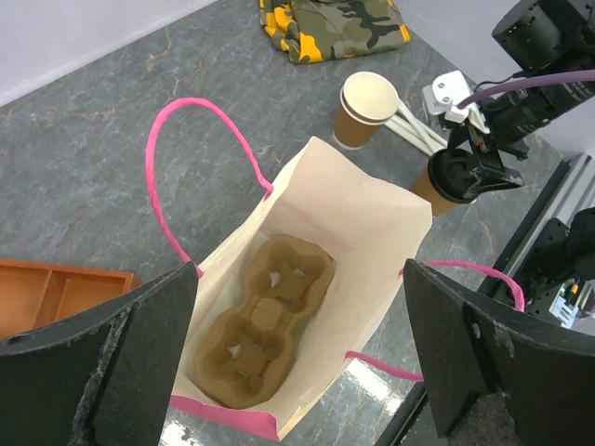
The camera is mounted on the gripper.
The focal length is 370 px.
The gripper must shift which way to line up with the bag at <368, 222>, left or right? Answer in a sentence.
In the photo, the bag at <368, 222> is found to the right of the gripper.
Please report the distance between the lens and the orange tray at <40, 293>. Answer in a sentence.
The z-distance from the camera to the orange tray is 44.3 centimeters.
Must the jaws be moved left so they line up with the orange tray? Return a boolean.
True
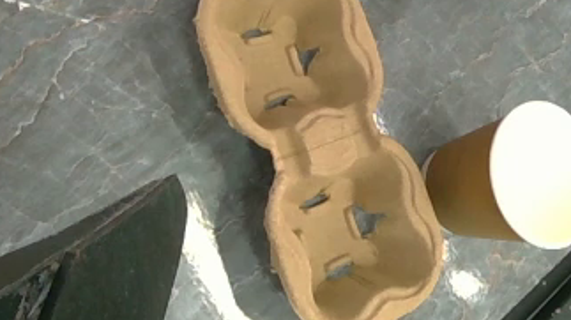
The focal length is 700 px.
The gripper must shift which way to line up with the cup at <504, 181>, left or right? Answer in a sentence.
In the photo, the cup at <504, 181> is found to the right of the gripper.
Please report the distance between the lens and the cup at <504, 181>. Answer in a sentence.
The z-distance from the camera to the cup at <504, 181> is 39.3 centimeters.
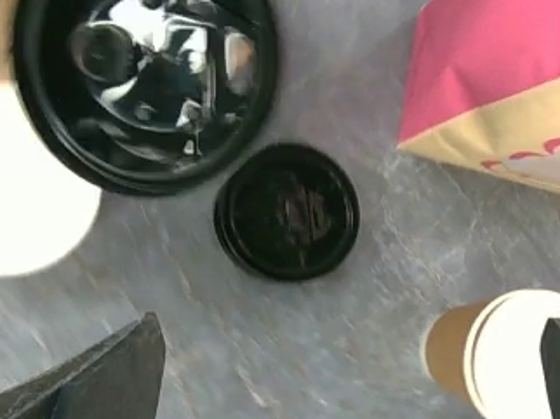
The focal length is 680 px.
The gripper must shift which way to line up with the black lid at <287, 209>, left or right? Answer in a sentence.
In the photo, the black lid at <287, 209> is found to the left of the gripper.
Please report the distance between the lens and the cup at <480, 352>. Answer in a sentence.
The z-distance from the camera to the cup at <480, 352> is 39.7 centimeters.
